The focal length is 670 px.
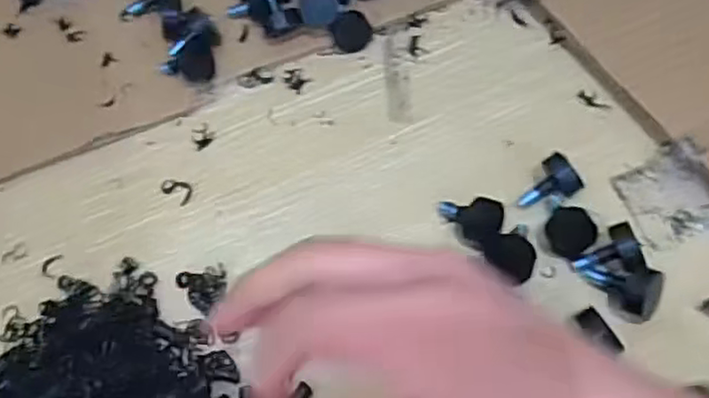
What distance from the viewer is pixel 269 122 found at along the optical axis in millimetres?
407

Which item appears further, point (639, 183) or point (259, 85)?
point (259, 85)

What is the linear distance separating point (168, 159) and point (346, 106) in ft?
0.365

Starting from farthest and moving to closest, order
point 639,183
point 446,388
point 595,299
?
point 639,183, point 595,299, point 446,388

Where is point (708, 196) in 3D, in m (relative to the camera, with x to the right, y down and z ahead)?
(0.187, -0.001, 0.357)

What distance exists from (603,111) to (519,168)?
6.7cm

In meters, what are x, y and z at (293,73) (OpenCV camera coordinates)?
(-0.039, -0.080, 0.426)

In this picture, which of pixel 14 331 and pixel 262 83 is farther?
pixel 262 83

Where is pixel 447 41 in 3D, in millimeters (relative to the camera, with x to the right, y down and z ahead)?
(61, -103, 437)

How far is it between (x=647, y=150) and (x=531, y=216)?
82mm

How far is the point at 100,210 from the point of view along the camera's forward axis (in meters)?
0.378

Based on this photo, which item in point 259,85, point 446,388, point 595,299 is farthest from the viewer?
point 259,85

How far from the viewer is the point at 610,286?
33.2 cm

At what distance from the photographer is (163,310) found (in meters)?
0.340

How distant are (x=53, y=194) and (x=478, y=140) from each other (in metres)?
0.249

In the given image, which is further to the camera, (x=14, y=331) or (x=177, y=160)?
(x=177, y=160)

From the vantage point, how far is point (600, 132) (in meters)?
0.392

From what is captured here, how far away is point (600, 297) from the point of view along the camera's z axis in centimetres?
33.2

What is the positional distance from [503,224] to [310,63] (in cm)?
16.3

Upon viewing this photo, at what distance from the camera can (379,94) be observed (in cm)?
41.3

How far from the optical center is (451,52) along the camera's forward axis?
1.419 ft

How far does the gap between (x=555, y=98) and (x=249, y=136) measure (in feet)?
0.611

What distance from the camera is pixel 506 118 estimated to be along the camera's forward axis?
0.403 m
